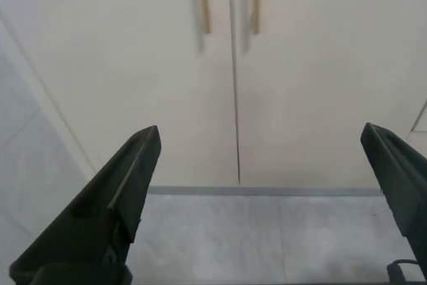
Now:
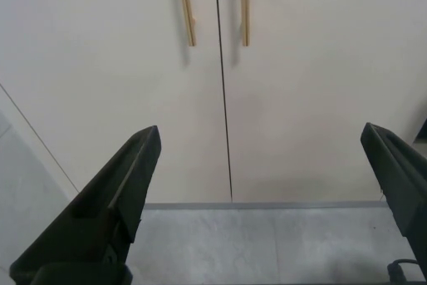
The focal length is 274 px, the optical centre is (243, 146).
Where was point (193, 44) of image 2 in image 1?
[208, 32]
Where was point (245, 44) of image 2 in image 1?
[256, 32]
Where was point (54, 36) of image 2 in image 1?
[84, 24]
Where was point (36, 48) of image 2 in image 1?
[67, 35]
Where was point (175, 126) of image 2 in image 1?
[189, 110]
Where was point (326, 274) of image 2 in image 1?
[328, 260]
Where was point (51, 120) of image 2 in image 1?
[77, 102]
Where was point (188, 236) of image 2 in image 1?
[198, 219]
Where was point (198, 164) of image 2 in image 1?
[209, 148]
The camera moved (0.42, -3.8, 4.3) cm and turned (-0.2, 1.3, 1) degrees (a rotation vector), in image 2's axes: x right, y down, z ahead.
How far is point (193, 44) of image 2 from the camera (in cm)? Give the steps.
Match in image 1: (208, 32)
Lens distortion: small
Corrected for the turn = (208, 32) rotated by (0.2, -1.3, -1) degrees = (200, 31)
Parallax in y = 31 - 44 = -13 px
Pixels from centre = 31 - 146 = -115 px
Depth = (focal length × move down - pixels from centre × move ahead) / parallax = (274 × (-3.8) - (-115) × 4.3) / (-13) = (-1041.2 - (-494.5)) / (-13) = -546.7 / (-13) = 42.1 cm
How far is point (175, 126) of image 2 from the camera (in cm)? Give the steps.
Match in image 1: (189, 110)
Lens distortion: small
Corrected for the turn = (189, 110) rotated by (0.2, -1.3, -1) degrees = (182, 110)
Parallax in y = 110 - 126 = -16 px
Pixels from centre = 110 - 146 = -36 px
Depth = (focal length × move down - pixels from centre × move ahead) / parallax = (274 × (-3.8) - (-36) × 4.3) / (-16) = (-1041.2 - (-154.8)) / (-16) = -886.4 / (-16) = 55.4 cm
